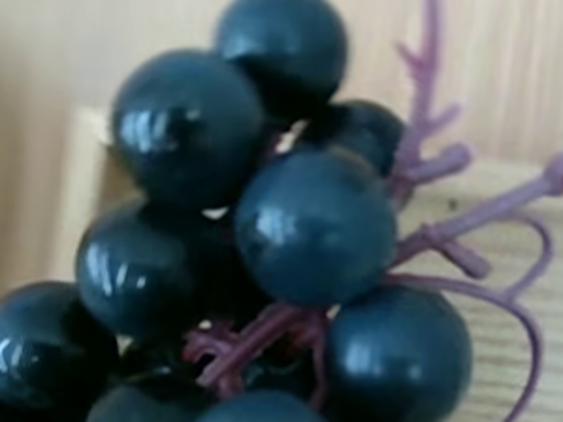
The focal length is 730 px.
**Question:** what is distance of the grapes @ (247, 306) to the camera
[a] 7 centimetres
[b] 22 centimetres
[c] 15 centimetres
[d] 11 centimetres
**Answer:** d

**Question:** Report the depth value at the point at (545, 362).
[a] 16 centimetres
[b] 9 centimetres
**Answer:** a

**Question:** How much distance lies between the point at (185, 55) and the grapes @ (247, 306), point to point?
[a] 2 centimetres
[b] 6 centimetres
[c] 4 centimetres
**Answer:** c

